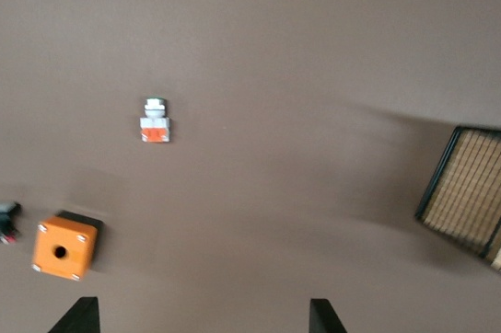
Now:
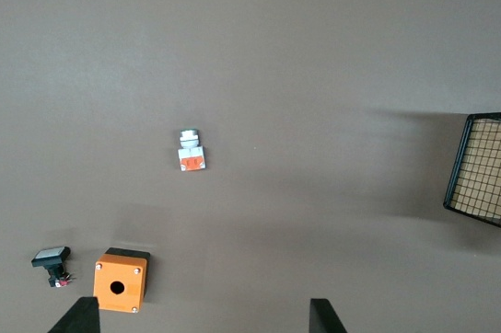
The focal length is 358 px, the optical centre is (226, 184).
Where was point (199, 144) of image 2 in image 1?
[165, 116]
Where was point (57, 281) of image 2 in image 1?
[4, 237]
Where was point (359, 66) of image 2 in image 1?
[348, 55]
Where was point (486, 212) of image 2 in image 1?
[454, 229]
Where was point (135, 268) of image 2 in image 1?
[81, 235]
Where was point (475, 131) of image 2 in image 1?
[461, 142]
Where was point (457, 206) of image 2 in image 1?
[427, 219]
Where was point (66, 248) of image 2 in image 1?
[16, 204]
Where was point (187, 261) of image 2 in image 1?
[140, 235]
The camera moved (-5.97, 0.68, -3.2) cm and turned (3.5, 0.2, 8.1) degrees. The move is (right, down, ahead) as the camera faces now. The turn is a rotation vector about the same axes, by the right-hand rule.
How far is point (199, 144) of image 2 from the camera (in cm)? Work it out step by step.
In image 1: (165, 116)
Lens distortion: small
Without the rotation = (165, 116) rotated by (-3.5, -0.2, -8.1) degrees = (157, 148)
Disparity in x = 157 − 199 = -42 px
Pixels from centre = 157 − 226 = -69 px
Depth = (focal length × move right − pixels from centre × move ahead) / disparity = (358 × (-5.97) − (-69) × (-3.2)) / (-42) = (-2137.26 − 220.8) / (-42) = -2358.06 / (-42) = 56.1 cm
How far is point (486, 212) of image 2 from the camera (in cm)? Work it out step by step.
In image 1: (454, 229)
Lens distortion: small
Without the rotation = (454, 229) rotated by (-3.5, -0.2, -8.1) degrees = (459, 218)
Disparity in x = 459 − 486 = -27 px
Pixels from centre = 459 − 226 = 233 px
Depth = (focal length × move right − pixels from centre × move ahead) / disparity = (358 × (-5.97) − 233 × (-3.2)) / (-27) = (-2137.26 − (-745.6)) / (-27) = -1391.66 / (-27) = 51.5 cm
